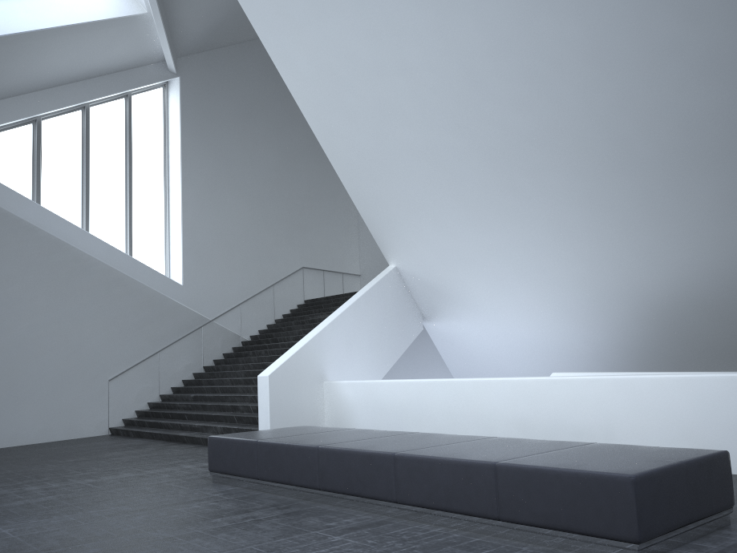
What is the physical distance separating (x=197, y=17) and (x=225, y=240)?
241 inches

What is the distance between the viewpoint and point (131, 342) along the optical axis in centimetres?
1761

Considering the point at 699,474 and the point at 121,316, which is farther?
the point at 121,316

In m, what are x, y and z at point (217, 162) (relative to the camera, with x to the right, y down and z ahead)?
(-4.40, -3.33, 20.78)

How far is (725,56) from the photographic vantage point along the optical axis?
7.70m

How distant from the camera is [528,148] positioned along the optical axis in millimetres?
10854

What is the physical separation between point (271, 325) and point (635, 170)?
1383 cm

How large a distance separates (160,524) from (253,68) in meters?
18.4

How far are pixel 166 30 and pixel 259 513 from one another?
14072mm

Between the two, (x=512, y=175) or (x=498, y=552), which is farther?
(x=512, y=175)

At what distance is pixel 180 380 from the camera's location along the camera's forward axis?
18741mm

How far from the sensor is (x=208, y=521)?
6.55 metres

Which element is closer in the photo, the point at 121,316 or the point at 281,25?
the point at 281,25

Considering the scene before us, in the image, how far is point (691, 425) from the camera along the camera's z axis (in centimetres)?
809

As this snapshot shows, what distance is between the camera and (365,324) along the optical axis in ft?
50.3

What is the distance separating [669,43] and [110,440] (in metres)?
13.0

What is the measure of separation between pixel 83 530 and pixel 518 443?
4041 millimetres

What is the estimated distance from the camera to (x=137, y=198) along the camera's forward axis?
62.3 ft

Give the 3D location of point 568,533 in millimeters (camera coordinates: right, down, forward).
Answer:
(1407, 1804, 4976)

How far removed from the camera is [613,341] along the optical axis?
1383 cm

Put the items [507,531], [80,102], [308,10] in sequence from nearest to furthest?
[507,531], [308,10], [80,102]

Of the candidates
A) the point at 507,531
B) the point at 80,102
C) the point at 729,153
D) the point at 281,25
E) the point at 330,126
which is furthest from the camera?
the point at 80,102

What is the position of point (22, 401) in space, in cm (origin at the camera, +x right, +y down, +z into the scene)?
(-734, 266, 1514)
